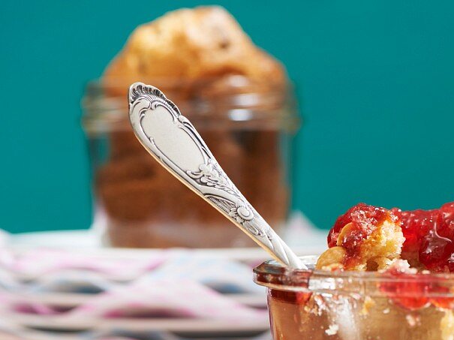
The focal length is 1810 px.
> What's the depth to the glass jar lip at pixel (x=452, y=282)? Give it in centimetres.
45.7cm
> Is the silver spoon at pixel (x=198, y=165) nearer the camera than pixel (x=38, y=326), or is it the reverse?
the silver spoon at pixel (x=198, y=165)
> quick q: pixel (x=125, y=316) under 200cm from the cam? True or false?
true
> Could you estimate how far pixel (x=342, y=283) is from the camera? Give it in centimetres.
46.4cm
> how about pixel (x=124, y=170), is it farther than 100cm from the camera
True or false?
false
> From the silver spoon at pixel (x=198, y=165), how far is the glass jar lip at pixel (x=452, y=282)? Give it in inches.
3.1in
